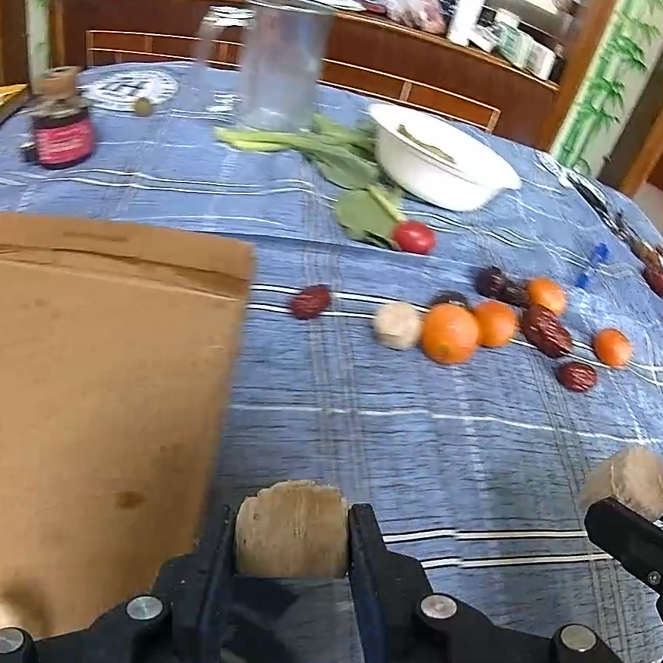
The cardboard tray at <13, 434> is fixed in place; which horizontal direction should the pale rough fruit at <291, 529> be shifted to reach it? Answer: left
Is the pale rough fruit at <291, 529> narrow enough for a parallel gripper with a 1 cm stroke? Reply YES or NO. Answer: NO
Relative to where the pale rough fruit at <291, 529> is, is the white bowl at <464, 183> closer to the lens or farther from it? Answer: farther
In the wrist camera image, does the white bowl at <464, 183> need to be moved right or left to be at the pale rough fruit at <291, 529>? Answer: left
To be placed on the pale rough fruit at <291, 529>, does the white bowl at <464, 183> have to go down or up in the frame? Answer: down
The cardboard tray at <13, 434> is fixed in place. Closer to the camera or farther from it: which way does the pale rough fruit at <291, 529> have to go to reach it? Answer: farther
